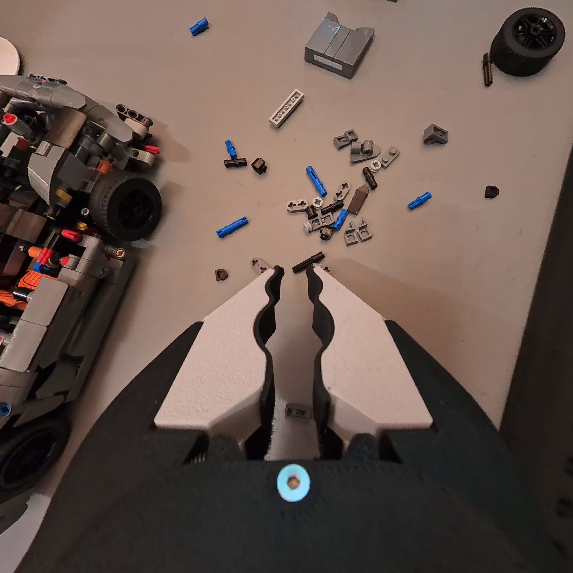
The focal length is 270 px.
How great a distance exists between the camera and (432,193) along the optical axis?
19.0 centimetres

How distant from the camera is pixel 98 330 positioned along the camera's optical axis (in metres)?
0.178

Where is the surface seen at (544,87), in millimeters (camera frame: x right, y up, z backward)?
(192, 146, -197)

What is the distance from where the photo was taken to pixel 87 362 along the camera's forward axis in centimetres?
17.6

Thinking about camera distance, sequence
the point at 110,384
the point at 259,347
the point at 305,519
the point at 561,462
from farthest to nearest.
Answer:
the point at 110,384 → the point at 561,462 → the point at 259,347 → the point at 305,519

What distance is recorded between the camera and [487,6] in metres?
0.213

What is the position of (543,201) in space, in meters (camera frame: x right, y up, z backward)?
(0.179, 0.058, -0.182)

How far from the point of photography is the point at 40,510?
0.171 meters

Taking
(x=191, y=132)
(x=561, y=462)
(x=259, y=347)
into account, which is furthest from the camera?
(x=191, y=132)

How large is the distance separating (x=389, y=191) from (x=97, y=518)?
212 millimetres

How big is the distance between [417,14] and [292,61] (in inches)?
4.15

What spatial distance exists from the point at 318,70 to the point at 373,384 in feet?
0.795

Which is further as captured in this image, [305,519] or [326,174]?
[326,174]

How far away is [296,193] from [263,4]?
0.552 ft

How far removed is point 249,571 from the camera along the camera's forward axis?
0.038 metres

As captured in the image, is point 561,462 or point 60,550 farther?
point 561,462

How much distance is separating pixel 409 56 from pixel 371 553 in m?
0.289

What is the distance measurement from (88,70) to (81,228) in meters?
0.154

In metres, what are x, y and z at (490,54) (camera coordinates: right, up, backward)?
(0.155, 0.175, -0.205)

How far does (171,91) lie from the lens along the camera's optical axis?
0.727 ft

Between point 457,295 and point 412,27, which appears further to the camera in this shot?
point 412,27

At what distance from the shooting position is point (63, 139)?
0.508ft

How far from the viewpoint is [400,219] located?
188 millimetres
